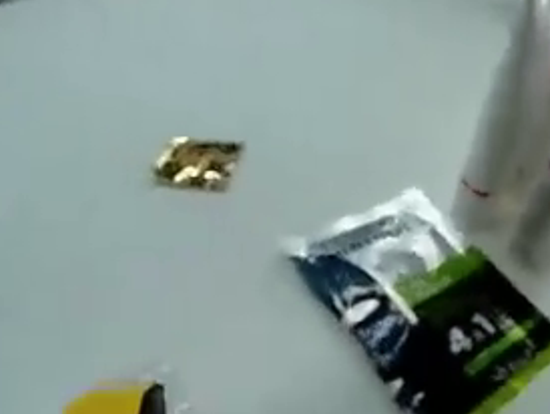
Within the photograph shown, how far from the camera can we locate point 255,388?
20.8 centimetres

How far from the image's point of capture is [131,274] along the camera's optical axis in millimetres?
262

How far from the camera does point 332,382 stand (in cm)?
21.0

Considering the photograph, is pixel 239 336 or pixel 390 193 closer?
pixel 239 336

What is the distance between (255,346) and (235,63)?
0.354 meters

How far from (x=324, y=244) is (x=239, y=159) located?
0.112m

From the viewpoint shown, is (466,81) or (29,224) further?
(466,81)

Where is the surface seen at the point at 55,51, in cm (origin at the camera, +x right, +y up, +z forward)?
(-33.8, 21.6, 53.5)

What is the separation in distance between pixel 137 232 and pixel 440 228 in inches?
8.50

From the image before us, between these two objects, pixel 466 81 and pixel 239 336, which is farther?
pixel 466 81

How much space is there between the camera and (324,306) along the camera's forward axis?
24.5 centimetres

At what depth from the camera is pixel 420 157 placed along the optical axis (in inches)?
13.90

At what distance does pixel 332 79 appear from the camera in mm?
458

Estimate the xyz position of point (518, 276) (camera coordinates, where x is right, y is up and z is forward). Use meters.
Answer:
(0.166, -0.049, 0.255)

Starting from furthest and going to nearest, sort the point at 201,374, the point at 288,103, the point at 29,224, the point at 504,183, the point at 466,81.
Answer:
1. the point at 466,81
2. the point at 288,103
3. the point at 29,224
4. the point at 504,183
5. the point at 201,374

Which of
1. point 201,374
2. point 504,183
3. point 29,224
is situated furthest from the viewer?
point 29,224

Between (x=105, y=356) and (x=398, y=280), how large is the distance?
7.20 inches

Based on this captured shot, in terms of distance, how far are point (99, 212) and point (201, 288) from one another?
0.360ft

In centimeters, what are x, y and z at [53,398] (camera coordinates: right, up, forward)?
(-13.2, -10.2, 19.8)

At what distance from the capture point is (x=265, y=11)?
636 millimetres

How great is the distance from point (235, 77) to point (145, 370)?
33.2 centimetres

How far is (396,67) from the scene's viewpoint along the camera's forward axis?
0.490 meters

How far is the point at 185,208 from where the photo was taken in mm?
306
